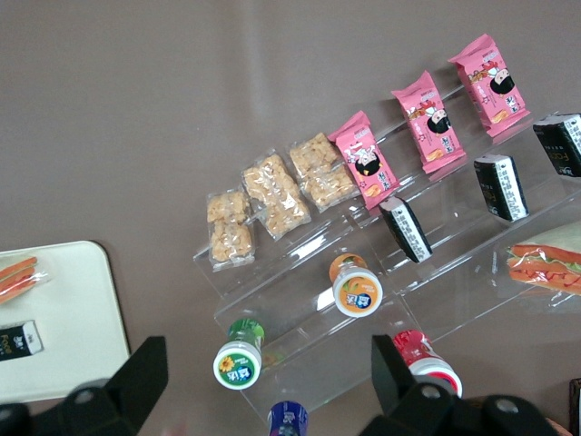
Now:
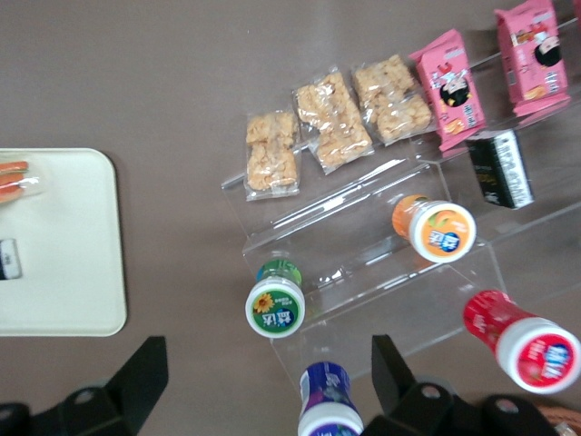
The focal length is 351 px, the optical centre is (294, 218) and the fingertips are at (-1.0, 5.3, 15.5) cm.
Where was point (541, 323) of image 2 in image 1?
[433, 363]
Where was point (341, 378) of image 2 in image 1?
[297, 414]
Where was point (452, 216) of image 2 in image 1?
[361, 281]
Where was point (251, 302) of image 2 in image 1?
[216, 363]
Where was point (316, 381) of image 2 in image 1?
[276, 420]
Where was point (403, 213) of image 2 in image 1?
[333, 273]
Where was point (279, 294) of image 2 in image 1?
[237, 356]
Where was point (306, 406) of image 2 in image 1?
out of view
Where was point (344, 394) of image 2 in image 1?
[296, 430]
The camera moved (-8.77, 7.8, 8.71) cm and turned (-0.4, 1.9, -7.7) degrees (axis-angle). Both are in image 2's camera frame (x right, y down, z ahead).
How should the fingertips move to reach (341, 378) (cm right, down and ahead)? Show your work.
Same point in image 1: (297, 414)
Lens distortion: small
Without the rotation = (297, 414) rotated by (0.4, -1.9, 7.7) degrees = (259, 409)
Disparity in x = 259 − 341 = -82 px
Pixels from centre = 259 − 294 = -35 px
Depth = (focal length × move right − pixels from centre × move ahead) / disparity = (351 × (-8.77) − (-35) × 8.71) / (-82) = (-3078.27 − (-304.85)) / (-82) = -2773.42 / (-82) = 33.8 cm
Right of the camera ≈ 4.6 cm
Down from the camera ≈ 15.6 cm
From the fingertips = (right, down, depth) − fingertips = (4.6, 15.6, 33.8) − (-1.0, 5.3, 15.5) = (5.6, 10.3, 18.3) cm
Between the fingers? no
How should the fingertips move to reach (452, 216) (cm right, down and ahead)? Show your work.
Same point in image 1: (361, 281)
Lens distortion: small
Without the rotation = (361, 281) rotated by (0.4, -1.9, 7.7) degrees = (340, 286)
Disparity in x = 340 − 452 = -112 px
Pixels from centre = 340 − 294 = 46 px
Depth = (focal length × move right − pixels from centre × move ahead) / disparity = (351 × (-8.77) − 46 × 8.71) / (-112) = (-3078.27 − 400.66) / (-112) = -3478.93 / (-112) = 31.1 cm
Right of the camera = (x − centre x) × depth / focal length = (452 − 294) × 31.1 / 351 = 14.0 cm
Down from the camera = (y − centre y) × depth / focal length = (216 − 218) × 31.1 / 351 = -0.2 cm
From the fingertips = (right, down, depth) − fingertips = (14.0, -0.2, 31.1) − (-1.0, 5.3, 15.5) = (15.0, -5.5, 15.6) cm
Between the fingers? no
